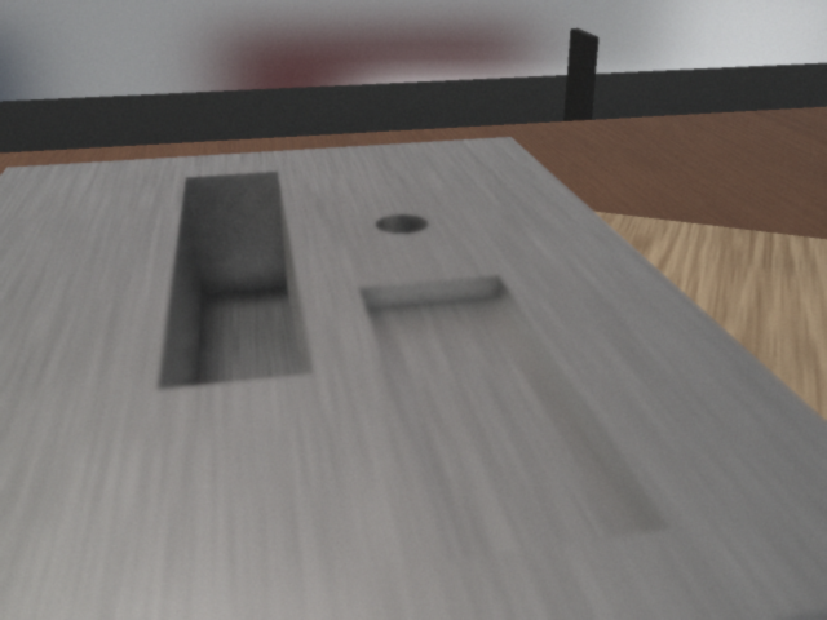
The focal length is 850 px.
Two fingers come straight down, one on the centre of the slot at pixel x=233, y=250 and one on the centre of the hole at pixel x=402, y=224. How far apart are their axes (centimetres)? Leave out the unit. 2.9
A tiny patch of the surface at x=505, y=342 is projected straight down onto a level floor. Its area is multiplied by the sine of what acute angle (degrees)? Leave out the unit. 90
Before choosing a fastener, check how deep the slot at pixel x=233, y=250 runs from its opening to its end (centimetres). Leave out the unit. 2.6
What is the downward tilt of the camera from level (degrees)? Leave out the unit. 27
